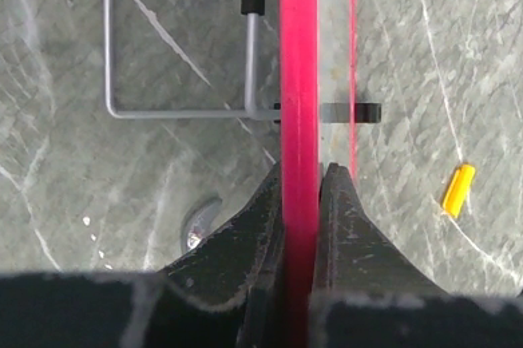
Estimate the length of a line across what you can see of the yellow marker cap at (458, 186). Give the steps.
True size ≈ 4.2 cm
Edges: (448, 214), (468, 164)
Apparent size = √((468 − 448)² + (214 − 164)²) = 54 px
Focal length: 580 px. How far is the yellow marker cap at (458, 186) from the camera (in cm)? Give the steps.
Depth = focal length × true size / apparent size = 580 × 4.2 / 54 = 45.1 cm
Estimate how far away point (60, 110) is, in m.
0.300
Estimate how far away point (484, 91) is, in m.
0.472
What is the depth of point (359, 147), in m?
0.407
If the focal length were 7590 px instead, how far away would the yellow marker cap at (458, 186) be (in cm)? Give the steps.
Depth = focal length × true size / apparent size = 7590 × 4.2 / 54 = 590.3 cm
